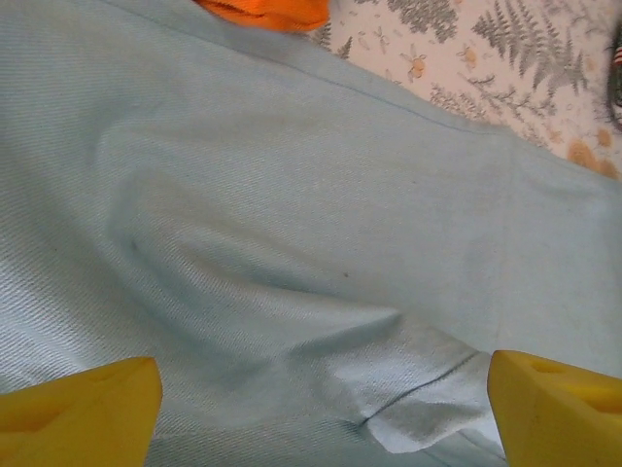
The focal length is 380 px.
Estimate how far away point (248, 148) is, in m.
0.214
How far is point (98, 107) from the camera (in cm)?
18.5
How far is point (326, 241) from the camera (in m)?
0.224
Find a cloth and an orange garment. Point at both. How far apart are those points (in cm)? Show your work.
Cloth: pixel (231, 206), depth: about 20.4 cm
Orange garment: pixel (277, 15), depth: about 17.7 cm
Difference across the image: about 9.2 cm
Depth difference = 20.4 - 17.7 = 2.7 cm
Total distance = sqrt(difference across the image^2 + depth difference^2) = sqrt(9.2^2 + 2.7^2) = 9.6 cm
